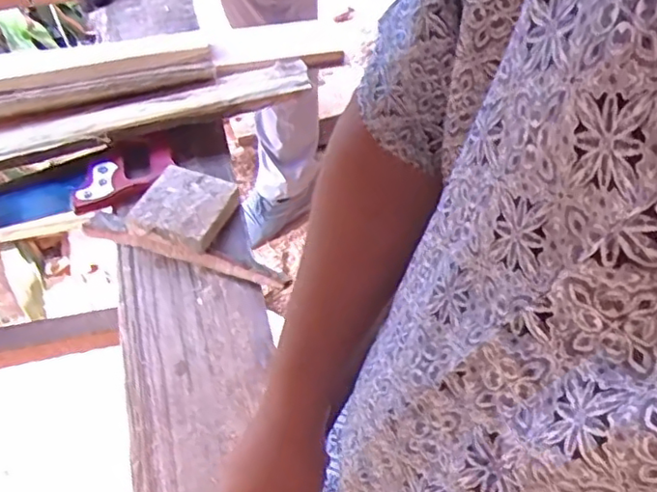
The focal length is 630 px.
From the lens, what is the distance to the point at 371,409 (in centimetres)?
33.0

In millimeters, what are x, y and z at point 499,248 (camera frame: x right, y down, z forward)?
(65, 1, 240)

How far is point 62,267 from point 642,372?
6.395ft

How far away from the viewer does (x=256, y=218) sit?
1553 mm

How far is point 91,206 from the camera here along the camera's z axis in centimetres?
76.6

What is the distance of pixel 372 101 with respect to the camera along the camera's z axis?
1.182 ft

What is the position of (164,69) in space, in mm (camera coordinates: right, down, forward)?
(-218, -235, 843)

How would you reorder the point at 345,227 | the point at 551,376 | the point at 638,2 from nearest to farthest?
the point at 638,2
the point at 551,376
the point at 345,227

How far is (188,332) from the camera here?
0.68 m

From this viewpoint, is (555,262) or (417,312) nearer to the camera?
(555,262)

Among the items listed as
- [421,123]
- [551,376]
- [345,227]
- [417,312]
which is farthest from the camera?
[345,227]

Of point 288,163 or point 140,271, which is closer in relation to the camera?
point 140,271

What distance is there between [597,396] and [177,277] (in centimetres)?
58.6

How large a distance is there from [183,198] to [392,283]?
38.1cm

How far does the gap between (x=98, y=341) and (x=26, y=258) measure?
45.47 inches

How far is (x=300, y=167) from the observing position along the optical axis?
1.49 metres

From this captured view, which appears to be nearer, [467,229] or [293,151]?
[467,229]

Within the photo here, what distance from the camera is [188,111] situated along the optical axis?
0.81m

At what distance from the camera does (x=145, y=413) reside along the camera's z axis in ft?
2.04

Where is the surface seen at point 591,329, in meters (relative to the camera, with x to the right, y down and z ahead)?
(0.081, 0.026, 0.195)

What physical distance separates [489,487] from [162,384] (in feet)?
1.54

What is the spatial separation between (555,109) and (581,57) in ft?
0.06

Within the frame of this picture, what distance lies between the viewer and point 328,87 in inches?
64.97
